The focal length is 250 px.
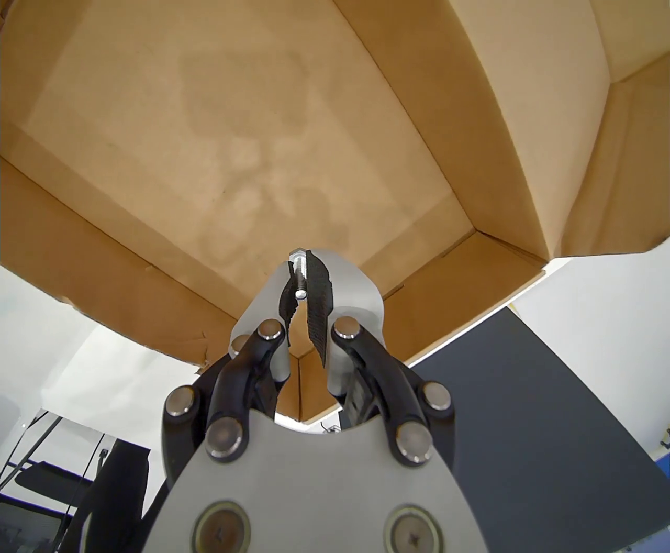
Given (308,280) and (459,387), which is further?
(459,387)

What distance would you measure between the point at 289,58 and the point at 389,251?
14.2 centimetres

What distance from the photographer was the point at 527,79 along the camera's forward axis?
0.339 feet

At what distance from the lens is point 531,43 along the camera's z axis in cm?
10.3

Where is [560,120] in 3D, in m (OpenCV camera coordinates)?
(0.131, -0.081, 0.125)

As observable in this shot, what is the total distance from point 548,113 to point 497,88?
2.01 inches

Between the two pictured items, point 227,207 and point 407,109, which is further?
point 227,207

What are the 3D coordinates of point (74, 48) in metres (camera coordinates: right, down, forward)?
(-0.134, -0.119, 0.120)

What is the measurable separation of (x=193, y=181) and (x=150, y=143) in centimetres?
3.1

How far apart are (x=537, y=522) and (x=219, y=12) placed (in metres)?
0.90

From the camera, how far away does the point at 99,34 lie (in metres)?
0.12

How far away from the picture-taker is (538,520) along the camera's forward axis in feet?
1.50

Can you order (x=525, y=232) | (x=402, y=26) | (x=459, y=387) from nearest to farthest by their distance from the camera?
(x=402, y=26), (x=525, y=232), (x=459, y=387)

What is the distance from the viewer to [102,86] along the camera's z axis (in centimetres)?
13.1

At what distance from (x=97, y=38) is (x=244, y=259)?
0.15 meters

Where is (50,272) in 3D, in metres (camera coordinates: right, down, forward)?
(-0.149, 0.002, 0.131)

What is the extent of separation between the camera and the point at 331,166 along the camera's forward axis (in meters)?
0.17

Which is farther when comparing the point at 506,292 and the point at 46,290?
the point at 506,292

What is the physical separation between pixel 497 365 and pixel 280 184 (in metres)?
0.82

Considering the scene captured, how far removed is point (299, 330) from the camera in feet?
0.77

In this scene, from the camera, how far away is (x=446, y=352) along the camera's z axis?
2.586 feet

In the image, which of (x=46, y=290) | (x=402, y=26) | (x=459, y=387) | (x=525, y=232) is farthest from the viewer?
(x=459, y=387)

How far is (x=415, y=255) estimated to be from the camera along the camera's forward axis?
20.7 cm
